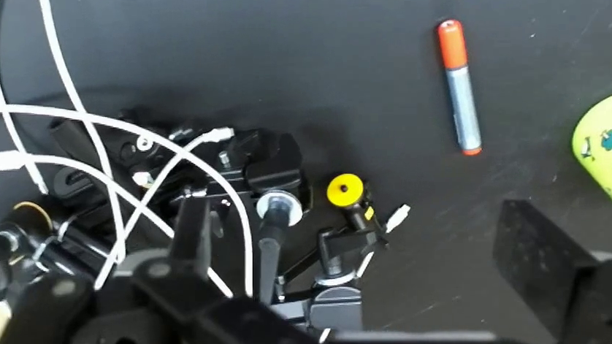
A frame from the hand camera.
**how far is the spot at (155,262) from the spot at (166,62) in real life
1: 222 mm
2: 373 mm**
2

**Is the spot at (88,59) located more distant from the camera compared to the spot at (182,232)?
1: No
2: Yes**
2

**Along the viewing direction, how far away is the spot at (155,262)?
1: 278 mm
2: 74 mm
3: 115 mm
4: 179 mm**
3

**I'd like to know the distance between the spot at (284,128) and the spot at (88,59).
1: 187 mm
2: 107 mm
3: 328 mm**
1

